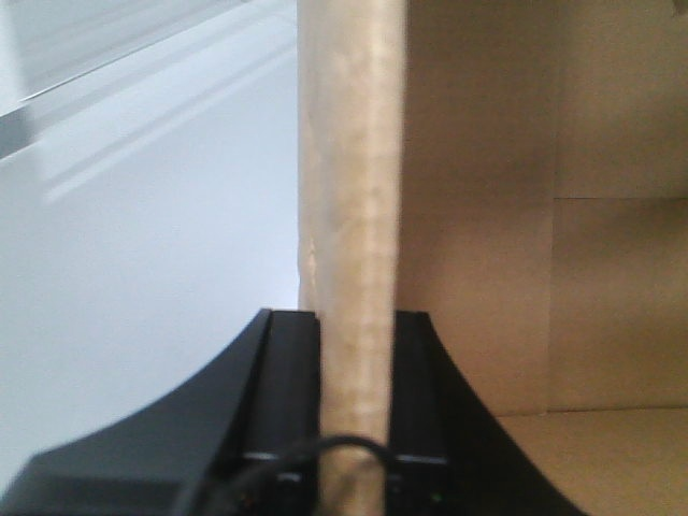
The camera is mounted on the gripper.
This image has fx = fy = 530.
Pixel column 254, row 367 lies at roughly 8.9 centimetres from the camera.
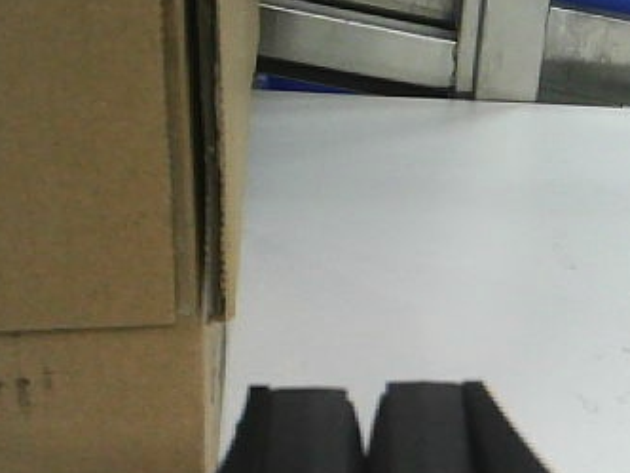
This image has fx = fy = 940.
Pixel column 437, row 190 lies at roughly 57.0 centimetres from the camera.
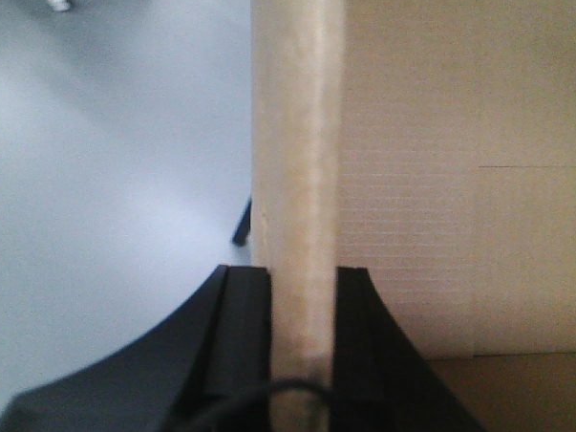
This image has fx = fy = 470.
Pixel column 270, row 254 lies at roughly 10.4 centimetres from the camera.
